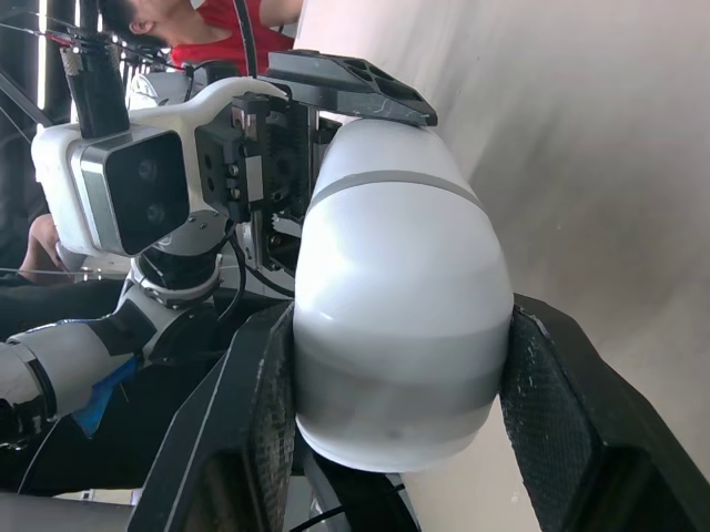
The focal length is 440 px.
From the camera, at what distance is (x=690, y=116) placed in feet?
0.375

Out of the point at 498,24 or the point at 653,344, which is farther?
the point at 498,24

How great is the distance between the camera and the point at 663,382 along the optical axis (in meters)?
0.109

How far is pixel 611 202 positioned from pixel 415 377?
0.096 meters

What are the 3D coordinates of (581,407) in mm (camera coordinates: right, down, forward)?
(32, 20, 61)

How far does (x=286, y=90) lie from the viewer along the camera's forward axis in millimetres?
163

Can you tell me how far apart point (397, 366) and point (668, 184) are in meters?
0.097

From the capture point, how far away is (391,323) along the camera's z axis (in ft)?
0.242

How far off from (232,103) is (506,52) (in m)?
0.120

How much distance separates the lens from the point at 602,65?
0.141 m

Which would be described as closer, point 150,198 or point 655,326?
point 655,326

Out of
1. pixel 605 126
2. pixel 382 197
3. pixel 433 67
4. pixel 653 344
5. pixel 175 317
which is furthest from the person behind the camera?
pixel 175 317

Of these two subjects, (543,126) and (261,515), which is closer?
(261,515)

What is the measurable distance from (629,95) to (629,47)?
0.054 ft

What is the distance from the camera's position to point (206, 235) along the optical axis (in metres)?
0.312

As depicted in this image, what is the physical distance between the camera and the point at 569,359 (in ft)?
0.218

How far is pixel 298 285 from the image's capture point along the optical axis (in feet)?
0.273

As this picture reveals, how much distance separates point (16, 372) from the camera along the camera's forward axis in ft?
0.867

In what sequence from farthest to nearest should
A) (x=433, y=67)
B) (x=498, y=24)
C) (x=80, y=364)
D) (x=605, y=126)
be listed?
(x=80, y=364) > (x=433, y=67) > (x=498, y=24) > (x=605, y=126)

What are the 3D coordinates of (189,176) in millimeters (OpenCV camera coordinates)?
(-69, -37, 177)

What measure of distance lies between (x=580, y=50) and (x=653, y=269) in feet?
0.277

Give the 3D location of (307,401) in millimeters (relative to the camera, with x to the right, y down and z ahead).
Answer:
(-9, 26, 84)

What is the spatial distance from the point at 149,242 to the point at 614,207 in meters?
0.159
